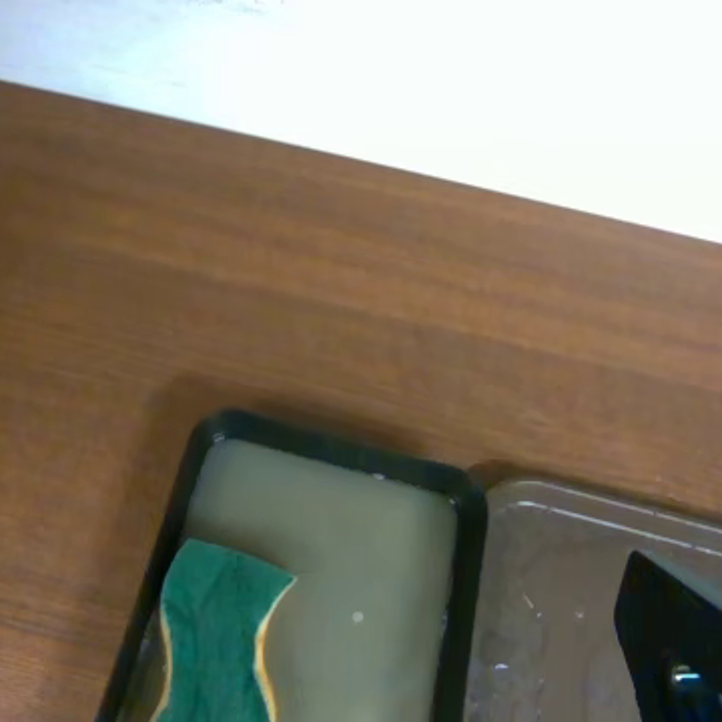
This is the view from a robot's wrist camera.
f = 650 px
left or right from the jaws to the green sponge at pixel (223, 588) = left
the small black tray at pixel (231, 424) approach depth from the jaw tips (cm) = 29.9
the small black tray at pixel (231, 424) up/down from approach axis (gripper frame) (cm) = down: 15.5
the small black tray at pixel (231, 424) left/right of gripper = left
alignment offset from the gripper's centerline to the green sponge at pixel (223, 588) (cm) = left: 4.5, down: 20.7
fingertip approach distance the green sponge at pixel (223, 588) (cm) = 20.6
